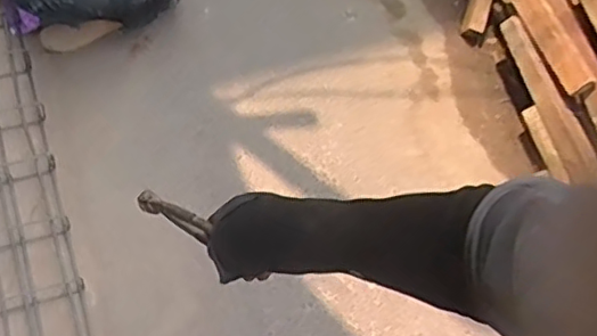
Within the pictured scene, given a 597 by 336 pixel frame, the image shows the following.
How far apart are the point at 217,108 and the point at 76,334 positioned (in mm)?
699

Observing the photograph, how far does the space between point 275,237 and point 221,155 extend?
1.093 m

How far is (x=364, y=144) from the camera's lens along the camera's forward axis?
1.856 m

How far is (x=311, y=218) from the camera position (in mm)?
583

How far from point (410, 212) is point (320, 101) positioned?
1.308m

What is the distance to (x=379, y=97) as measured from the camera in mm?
1884

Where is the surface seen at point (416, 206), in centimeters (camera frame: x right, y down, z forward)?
(8.6, 3.2, 52.8)

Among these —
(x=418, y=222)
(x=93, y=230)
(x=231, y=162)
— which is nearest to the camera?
(x=418, y=222)

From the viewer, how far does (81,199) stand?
151.9 centimetres

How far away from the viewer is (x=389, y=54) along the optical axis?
196.0 centimetres

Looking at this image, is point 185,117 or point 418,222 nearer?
point 418,222

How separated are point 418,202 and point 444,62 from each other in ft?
4.953

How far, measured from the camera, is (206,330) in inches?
57.44

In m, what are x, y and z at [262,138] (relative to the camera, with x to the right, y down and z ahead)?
(-0.099, -0.071, 1.699)

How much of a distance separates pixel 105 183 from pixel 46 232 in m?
0.197

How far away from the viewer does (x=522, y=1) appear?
6.199 ft

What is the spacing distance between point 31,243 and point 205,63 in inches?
26.45

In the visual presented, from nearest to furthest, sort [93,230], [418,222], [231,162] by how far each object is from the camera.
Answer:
[418,222]
[93,230]
[231,162]

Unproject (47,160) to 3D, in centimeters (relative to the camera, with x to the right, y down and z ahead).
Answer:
(-61.1, -2.2, 152.9)

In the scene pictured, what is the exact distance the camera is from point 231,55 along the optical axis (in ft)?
5.936

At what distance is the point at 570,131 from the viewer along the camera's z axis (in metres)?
1.726

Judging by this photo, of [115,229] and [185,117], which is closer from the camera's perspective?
[115,229]

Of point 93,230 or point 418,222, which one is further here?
point 93,230
